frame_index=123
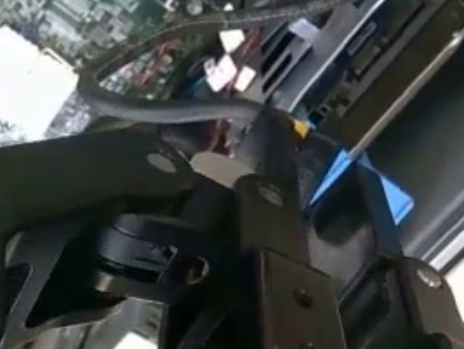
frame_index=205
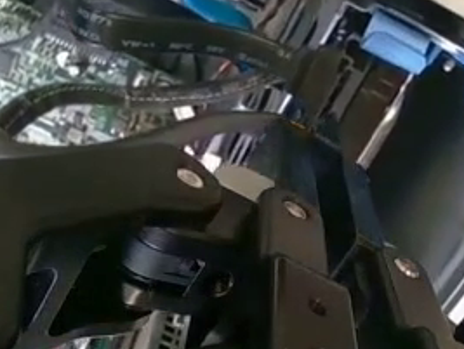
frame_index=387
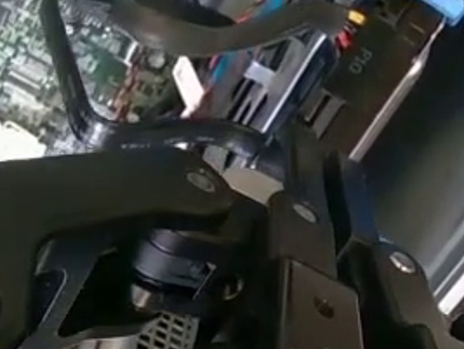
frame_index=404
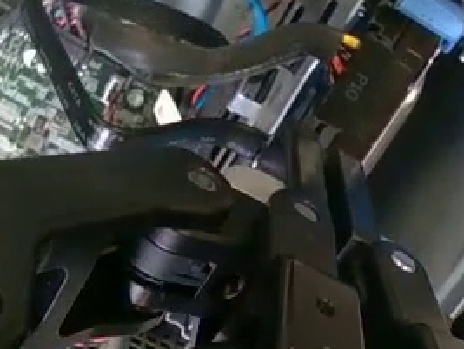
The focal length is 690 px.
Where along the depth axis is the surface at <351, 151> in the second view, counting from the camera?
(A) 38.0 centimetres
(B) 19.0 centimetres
(B) 19.0 centimetres

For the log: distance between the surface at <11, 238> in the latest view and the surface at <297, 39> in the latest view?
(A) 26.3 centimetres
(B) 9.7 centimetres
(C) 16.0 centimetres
(B) 9.7 centimetres

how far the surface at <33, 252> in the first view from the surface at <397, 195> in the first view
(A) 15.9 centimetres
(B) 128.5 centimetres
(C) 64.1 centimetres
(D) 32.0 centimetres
(A) 15.9 centimetres

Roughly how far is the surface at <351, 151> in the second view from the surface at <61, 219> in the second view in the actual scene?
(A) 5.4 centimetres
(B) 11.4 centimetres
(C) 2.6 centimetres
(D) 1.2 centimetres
(B) 11.4 centimetres

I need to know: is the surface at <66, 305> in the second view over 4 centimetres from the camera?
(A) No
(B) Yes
(B) Yes

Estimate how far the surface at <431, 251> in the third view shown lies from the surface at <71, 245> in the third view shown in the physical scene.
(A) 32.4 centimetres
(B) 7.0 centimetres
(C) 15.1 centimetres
(C) 15.1 centimetres

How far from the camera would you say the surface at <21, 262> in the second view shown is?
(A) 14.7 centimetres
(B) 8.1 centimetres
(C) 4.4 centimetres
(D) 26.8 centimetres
(B) 8.1 centimetres

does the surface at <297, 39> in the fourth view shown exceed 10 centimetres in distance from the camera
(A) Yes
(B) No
(A) Yes

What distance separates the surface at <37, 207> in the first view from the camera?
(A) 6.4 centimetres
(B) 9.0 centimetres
(B) 9.0 centimetres

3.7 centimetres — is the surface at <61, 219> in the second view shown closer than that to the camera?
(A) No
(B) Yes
(A) No

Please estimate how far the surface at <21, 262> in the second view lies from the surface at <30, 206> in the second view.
1.1 centimetres.

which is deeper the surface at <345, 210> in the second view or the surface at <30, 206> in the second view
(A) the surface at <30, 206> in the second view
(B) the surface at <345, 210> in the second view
(B) the surface at <345, 210> in the second view

